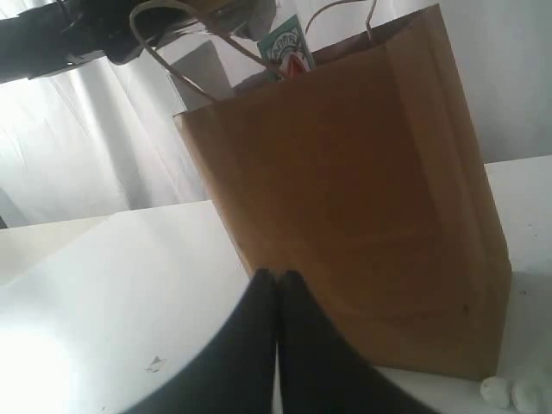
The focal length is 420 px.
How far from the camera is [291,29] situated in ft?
1.002

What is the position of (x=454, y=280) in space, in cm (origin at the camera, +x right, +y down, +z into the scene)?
(13.0, 6.6, 30.9)

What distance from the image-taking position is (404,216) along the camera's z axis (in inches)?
11.62

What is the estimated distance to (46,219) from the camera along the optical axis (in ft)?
7.017

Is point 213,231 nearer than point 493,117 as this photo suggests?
No

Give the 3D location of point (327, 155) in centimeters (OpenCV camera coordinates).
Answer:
(3.6, -2.3, 29.1)

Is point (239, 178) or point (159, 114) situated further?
point (159, 114)

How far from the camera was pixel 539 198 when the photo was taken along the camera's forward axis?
53.5cm

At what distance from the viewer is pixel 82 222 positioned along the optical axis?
1.461m

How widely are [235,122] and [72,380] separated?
0.462 m

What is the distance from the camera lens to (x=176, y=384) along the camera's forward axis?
0.217ft

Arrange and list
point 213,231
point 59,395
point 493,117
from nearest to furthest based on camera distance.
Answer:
point 59,395, point 493,117, point 213,231

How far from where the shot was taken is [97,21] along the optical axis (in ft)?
1.030

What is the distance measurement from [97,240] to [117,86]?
462 mm

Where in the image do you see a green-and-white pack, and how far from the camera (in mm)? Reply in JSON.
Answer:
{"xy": [285, 46], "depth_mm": 304}

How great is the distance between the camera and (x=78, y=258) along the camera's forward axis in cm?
107.5

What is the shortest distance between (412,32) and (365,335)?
249 mm

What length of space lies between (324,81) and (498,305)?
0.826 feet
